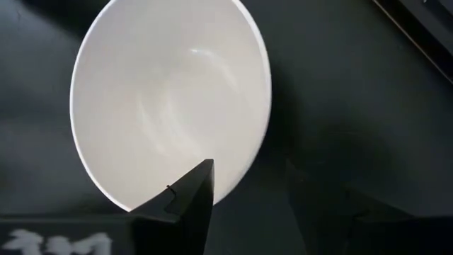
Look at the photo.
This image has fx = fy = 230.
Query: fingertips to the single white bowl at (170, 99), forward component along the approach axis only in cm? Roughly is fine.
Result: about 10 centimetres
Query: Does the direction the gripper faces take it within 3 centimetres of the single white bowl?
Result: no
